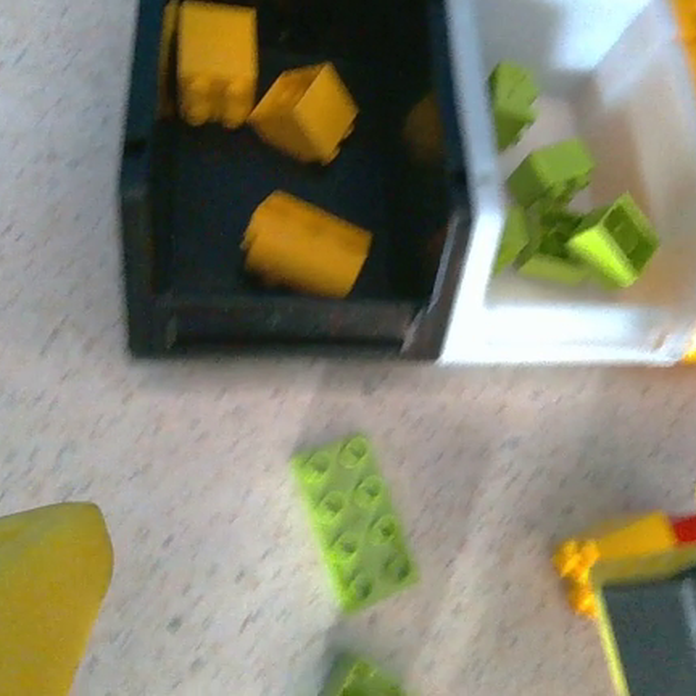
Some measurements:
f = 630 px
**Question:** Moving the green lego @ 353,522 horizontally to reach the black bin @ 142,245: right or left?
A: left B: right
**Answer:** A

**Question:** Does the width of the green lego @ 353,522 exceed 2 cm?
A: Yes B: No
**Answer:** A

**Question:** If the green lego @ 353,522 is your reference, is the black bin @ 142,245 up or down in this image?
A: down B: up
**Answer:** B

